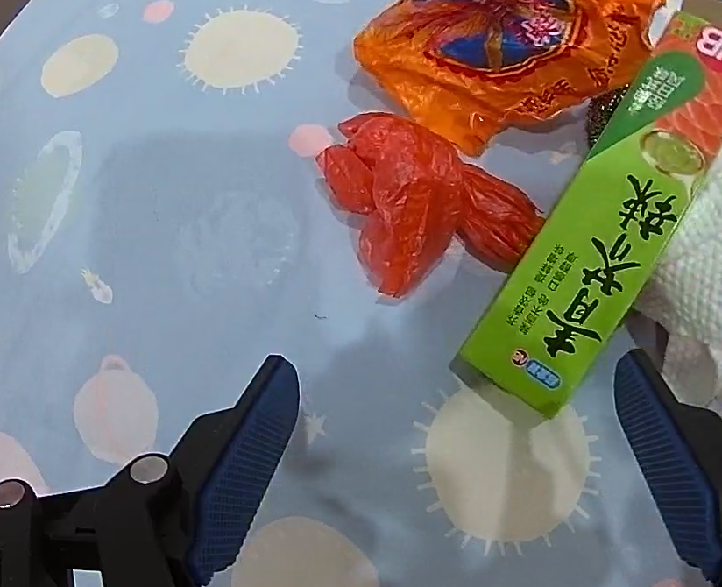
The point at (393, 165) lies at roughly 18.4 centimeters from the camera.
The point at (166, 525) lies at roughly 7.5 centimeters from the camera.
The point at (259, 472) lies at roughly 10.2 centimeters from the camera.
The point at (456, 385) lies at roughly 19.3 centimeters from the camera.
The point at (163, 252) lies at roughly 20.9 centimeters from the camera.
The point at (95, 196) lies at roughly 21.7 centimeters from the camera.
